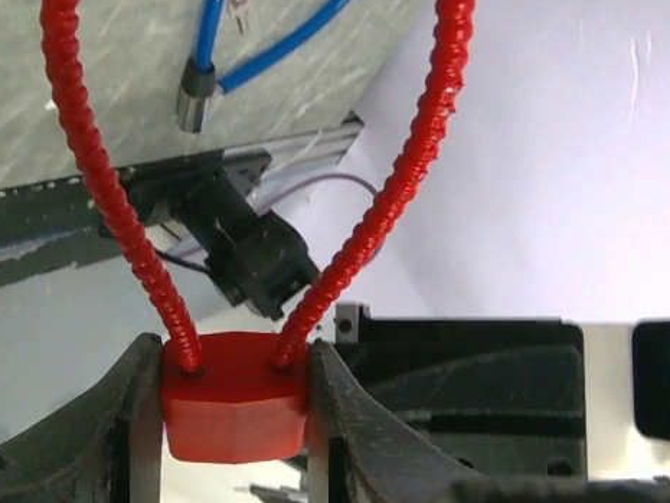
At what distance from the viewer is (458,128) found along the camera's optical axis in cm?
76.1

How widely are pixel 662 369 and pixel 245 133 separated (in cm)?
46.8

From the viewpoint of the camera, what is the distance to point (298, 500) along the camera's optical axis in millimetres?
809

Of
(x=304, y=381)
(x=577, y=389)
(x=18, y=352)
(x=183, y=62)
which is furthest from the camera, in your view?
(x=18, y=352)

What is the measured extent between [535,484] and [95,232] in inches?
21.78

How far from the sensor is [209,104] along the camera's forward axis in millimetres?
485

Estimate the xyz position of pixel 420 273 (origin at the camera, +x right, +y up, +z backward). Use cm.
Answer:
(10.9, -2.9, -83.5)

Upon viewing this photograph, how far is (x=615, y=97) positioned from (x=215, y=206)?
0.420m

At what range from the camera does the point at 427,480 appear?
7.0 cm

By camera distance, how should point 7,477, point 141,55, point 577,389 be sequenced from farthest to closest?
1. point 141,55
2. point 577,389
3. point 7,477

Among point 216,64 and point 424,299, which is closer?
point 216,64

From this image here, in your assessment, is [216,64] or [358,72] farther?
[358,72]

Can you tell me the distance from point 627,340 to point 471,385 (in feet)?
0.210

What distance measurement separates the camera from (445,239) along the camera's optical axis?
805 mm

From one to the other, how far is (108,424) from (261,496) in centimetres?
81.9

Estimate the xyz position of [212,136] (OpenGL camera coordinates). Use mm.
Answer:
(-114, 106, -571)

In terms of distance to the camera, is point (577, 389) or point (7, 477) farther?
point (577, 389)

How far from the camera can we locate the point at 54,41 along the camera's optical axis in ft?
0.280

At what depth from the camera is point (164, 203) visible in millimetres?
571

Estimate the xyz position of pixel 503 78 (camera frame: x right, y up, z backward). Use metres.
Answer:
(0.184, 0.191, -0.720)

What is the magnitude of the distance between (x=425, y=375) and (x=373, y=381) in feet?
0.086

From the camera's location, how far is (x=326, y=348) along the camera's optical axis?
0.435ft

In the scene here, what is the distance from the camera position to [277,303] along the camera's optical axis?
1.834 feet
